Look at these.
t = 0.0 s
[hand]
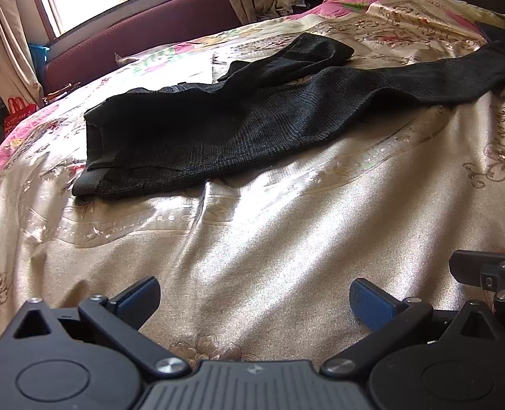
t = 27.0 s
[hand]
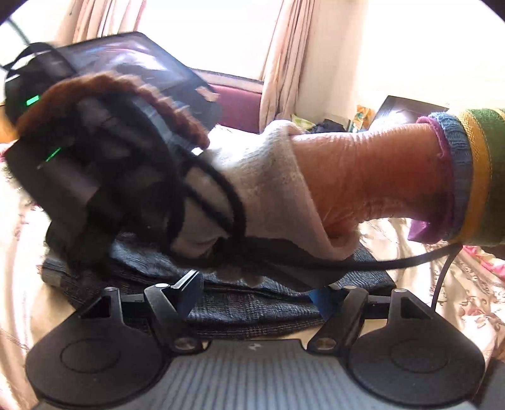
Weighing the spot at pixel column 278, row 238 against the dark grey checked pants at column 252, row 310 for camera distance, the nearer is the spot at pixel column 278, row 238.
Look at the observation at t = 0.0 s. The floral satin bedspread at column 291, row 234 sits 20 cm from the camera.
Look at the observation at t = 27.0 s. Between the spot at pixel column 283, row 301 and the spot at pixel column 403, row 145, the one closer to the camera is the spot at pixel column 403, row 145.
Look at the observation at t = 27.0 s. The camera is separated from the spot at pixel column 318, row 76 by 213 cm.
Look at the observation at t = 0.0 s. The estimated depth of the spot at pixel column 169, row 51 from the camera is 102 cm.
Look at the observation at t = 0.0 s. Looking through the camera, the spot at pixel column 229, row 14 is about 180 cm away.
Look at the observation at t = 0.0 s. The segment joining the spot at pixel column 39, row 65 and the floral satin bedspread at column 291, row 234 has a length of 248 cm.
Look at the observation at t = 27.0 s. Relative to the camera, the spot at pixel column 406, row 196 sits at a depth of 10 cm.
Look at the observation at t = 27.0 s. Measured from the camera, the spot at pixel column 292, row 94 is 213 cm away.
